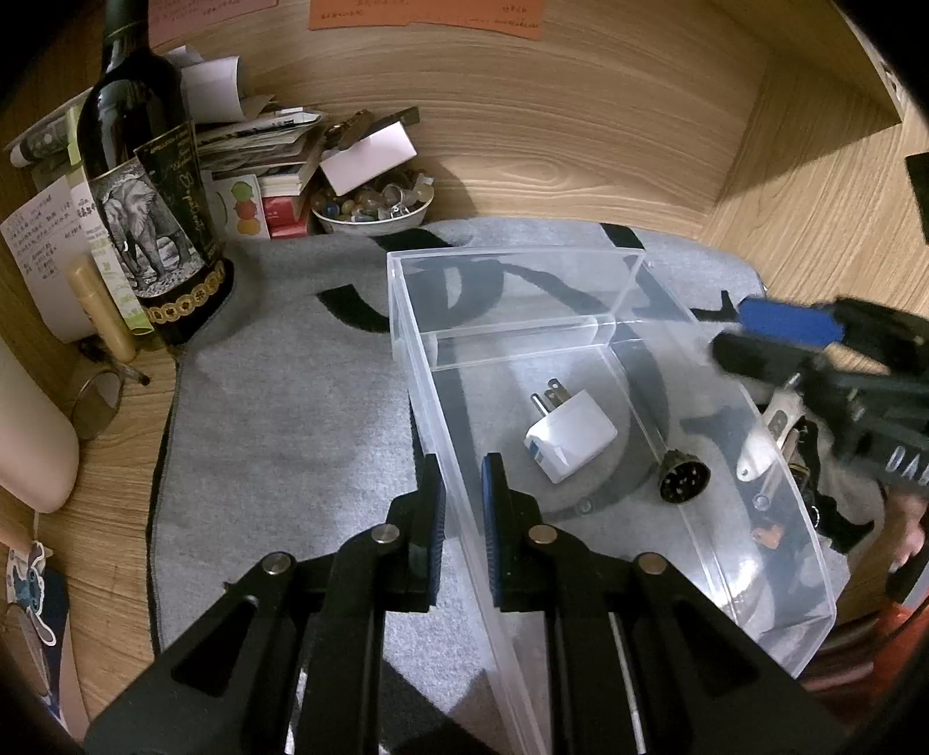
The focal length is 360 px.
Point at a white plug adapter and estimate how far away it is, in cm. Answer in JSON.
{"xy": [572, 436], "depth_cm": 15.9}
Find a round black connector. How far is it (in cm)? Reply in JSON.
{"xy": [684, 482], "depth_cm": 16.6}
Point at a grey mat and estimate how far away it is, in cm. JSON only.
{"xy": [279, 419], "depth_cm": 18.2}
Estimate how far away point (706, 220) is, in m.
0.399
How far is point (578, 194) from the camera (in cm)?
36.3
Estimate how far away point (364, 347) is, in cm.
21.8
